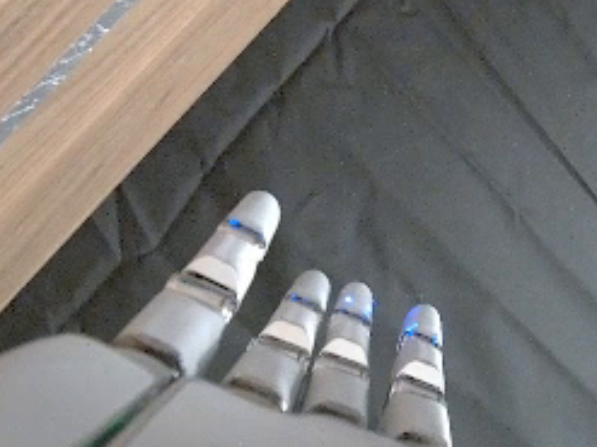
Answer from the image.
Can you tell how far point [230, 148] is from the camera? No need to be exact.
563 millimetres
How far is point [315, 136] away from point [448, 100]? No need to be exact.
152 millimetres
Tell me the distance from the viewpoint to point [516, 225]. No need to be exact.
584 millimetres
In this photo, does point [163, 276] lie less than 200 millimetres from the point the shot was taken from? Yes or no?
No
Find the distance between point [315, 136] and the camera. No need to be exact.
570 millimetres
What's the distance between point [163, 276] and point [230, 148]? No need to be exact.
135 millimetres
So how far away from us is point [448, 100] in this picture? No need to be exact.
584 millimetres
